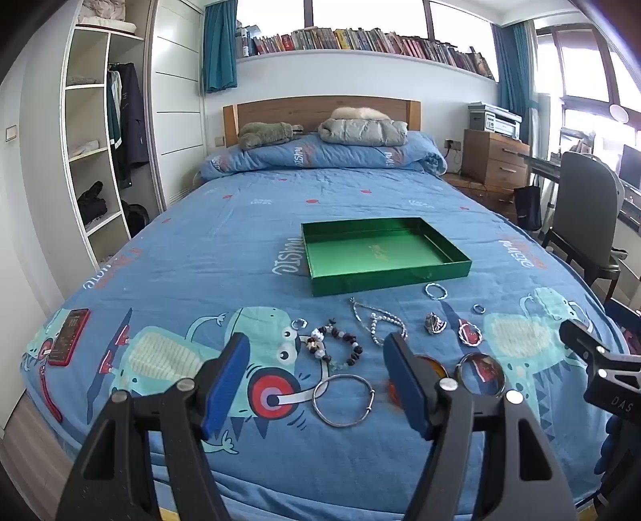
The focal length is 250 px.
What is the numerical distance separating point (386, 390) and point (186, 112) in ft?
6.703

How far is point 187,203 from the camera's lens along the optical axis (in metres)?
0.947

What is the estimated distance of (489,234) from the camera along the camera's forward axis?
577 mm

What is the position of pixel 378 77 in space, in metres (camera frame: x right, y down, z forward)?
(0.483, -1.513, 1.449)

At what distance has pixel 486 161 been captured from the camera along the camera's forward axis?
4.628 ft

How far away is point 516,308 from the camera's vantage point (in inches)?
12.67

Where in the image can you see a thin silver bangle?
[345,400]

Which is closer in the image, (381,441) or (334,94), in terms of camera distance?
(381,441)

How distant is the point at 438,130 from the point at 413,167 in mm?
720

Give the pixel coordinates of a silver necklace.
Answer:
(375, 320)

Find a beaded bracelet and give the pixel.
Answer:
[353, 354]

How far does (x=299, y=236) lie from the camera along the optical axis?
57.1 centimetres

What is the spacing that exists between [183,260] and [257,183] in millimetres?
709

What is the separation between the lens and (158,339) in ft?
1.033

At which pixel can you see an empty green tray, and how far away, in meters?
(440, 269), 0.388 meters

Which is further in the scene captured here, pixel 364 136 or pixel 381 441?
pixel 364 136

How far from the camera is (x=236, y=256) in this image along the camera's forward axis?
1.644ft

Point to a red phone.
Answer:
(68, 337)

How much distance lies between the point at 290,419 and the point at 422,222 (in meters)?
0.519

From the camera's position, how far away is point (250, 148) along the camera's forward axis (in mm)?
1335

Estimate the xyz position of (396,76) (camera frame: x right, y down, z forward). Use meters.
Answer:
(0.629, -1.536, 1.434)

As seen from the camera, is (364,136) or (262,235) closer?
(262,235)
